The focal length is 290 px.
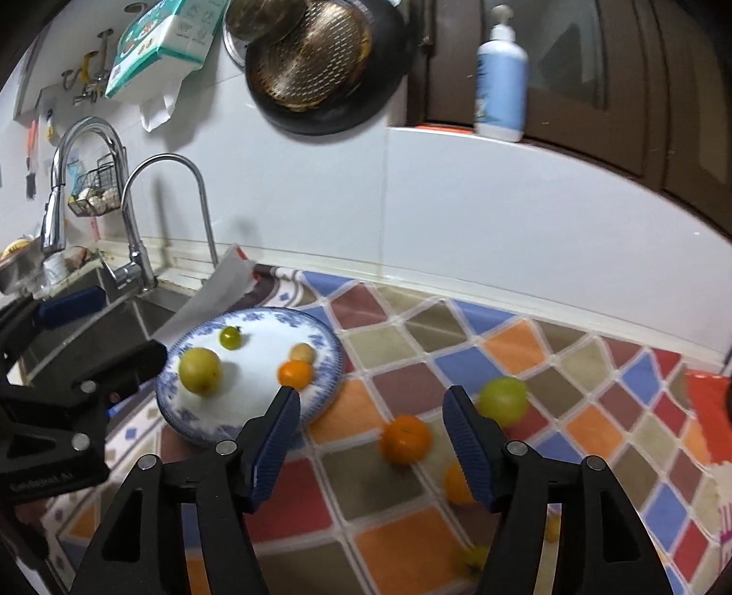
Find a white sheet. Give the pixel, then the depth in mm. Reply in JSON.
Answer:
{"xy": [216, 295], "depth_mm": 379}

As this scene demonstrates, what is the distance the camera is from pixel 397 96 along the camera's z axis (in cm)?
29.9

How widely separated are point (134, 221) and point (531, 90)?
2.343ft

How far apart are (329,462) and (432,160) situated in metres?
0.332

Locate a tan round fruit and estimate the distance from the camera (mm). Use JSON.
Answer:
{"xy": [303, 353], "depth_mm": 298}

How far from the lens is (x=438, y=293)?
0.371m

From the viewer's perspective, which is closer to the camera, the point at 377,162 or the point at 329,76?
the point at 329,76

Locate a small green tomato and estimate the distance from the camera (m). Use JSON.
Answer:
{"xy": [230, 338], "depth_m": 0.317}

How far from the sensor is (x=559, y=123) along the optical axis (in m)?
0.274

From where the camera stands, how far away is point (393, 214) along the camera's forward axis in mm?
359

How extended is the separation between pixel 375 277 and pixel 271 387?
0.675 ft

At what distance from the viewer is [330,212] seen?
388mm

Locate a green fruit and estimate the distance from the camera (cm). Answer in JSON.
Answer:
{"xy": [503, 400], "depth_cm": 22.5}

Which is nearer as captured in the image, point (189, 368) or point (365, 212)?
point (189, 368)

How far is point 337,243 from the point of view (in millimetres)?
409

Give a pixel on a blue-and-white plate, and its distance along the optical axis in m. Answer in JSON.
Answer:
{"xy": [328, 378], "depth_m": 0.281}

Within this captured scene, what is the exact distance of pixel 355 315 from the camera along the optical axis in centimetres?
39.7

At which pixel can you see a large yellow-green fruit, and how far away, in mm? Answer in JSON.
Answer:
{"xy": [200, 371], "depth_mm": 244}

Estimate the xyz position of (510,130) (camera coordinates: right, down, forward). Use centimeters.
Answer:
(16.6, -19.8, 26.6)

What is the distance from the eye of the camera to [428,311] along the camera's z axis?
1.206ft

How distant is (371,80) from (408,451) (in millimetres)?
364

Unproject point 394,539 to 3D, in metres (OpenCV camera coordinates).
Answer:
(0.019, 0.173, 0.154)

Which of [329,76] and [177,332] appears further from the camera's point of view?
[177,332]
